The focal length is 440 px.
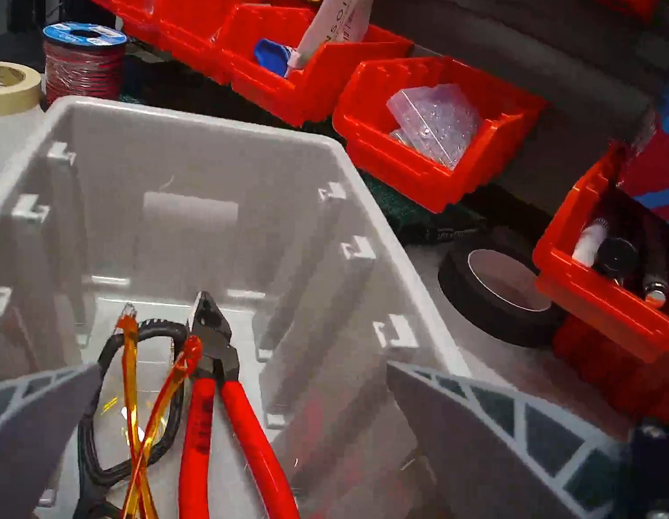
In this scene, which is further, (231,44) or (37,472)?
(231,44)

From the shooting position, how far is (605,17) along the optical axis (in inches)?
13.46

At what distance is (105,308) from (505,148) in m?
0.30

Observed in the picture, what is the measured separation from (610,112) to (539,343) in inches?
7.97

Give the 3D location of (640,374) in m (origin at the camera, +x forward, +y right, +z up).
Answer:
(0.320, 0.228, -0.084)

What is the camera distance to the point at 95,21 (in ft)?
1.94

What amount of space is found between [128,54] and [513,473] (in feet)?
2.12

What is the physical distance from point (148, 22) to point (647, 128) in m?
0.44

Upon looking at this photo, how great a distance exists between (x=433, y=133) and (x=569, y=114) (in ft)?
0.52

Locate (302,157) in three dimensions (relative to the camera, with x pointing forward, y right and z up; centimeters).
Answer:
(20.9, -1.4, 5.0)

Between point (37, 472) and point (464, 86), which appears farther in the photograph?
point (464, 86)

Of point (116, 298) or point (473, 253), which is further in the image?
point (473, 253)

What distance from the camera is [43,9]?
0.57 m

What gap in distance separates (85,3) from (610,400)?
31.86 inches

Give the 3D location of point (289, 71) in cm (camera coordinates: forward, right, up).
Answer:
(34.9, -3.4, 15.6)

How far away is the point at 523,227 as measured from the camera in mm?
479

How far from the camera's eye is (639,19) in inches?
12.68

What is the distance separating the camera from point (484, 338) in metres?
0.36

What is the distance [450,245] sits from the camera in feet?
1.51

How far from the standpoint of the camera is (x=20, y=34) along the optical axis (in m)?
0.56

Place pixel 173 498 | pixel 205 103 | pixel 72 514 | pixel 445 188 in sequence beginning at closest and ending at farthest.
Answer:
pixel 72 514 → pixel 173 498 → pixel 445 188 → pixel 205 103

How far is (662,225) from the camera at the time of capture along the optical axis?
10.79 inches

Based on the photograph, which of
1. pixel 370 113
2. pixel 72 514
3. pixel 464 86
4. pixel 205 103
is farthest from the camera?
pixel 205 103
